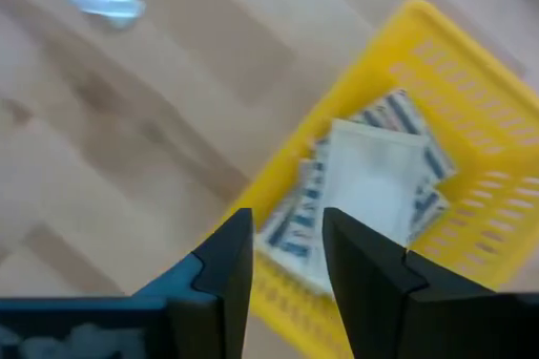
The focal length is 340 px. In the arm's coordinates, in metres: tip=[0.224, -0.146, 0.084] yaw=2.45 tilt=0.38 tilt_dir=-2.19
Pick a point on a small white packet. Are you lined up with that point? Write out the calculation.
Small white packet: at (375, 154)
Going straight down, the gripper lands at: (286, 204)
Gap right in the image ≈ 0.052 m
Gap up in the image ≈ 0.029 m
Image right, in the arm's axes = (cos(yaw), sin(yaw)) = (cos(2.45), sin(2.45)) = (-0.770, 0.638)
Image up, in the arm's axes = (-sin(yaw), cos(yaw)) = (-0.638, -0.770)
Move = gap right × image right + gap up × image up = 0.052 × (-0.770, 0.638) + 0.029 × (-0.638, -0.770) = (-0.059, 0.011) m
Target = tip + move = (0.224, -0.146) + (-0.059, 0.011) = (0.165, -0.135) m
Length of the move = √((-0.059)² + 0.011²) = 0.060 m
Lined up (within 0.02 m)? 0.060 ≥ 0.02, so no
